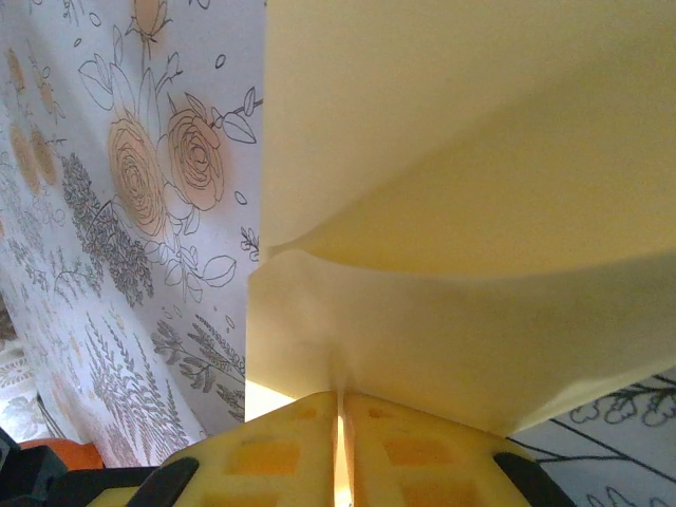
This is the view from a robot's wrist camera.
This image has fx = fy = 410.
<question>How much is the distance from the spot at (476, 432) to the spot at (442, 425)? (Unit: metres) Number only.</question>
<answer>0.006</answer>
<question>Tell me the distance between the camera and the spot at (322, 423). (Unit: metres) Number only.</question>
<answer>0.073</answer>
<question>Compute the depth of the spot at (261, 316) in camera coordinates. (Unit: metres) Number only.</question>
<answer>0.101</answer>
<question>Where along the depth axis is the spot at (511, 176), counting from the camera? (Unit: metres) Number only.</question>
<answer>0.054</answer>
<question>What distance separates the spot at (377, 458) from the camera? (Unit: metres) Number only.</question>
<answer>0.062</answer>
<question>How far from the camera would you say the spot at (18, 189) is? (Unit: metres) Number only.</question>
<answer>0.264</answer>
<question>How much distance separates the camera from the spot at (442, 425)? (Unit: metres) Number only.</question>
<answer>0.072</answer>
